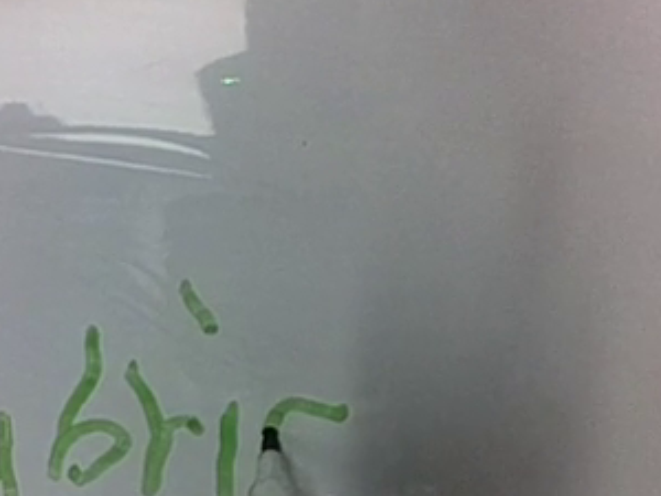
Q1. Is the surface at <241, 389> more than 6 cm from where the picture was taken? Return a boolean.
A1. True

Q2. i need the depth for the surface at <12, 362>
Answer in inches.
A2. 5.0 in

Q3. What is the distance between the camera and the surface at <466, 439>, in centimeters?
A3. 13.4 cm

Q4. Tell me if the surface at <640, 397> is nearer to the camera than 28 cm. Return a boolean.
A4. True

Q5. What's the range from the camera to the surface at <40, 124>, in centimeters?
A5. 11.8 cm

